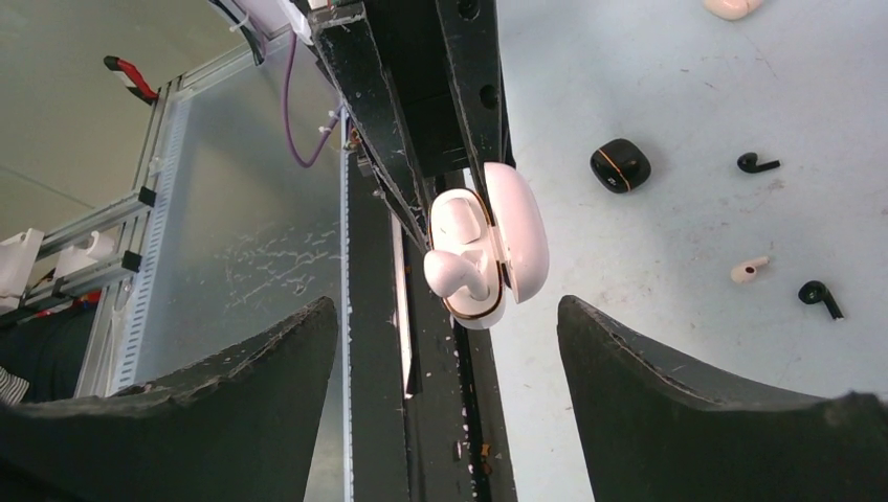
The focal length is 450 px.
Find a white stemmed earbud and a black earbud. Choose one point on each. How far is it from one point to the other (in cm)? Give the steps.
White stemmed earbud: at (451, 272), depth: about 14.1 cm
Black earbud: at (815, 293), depth: about 32.5 cm
Gap across the image: about 26.8 cm
Depth gap = 32.5 - 14.1 = 18.4 cm
Straight-line distance = sqrt(gap across the image^2 + depth gap^2) = sqrt(26.8^2 + 18.4^2) = 32.5 cm
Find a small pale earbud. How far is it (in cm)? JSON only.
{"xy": [745, 272], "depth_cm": 34.8}
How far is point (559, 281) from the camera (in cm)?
41.6
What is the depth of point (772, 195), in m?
0.371
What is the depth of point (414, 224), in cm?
19.0
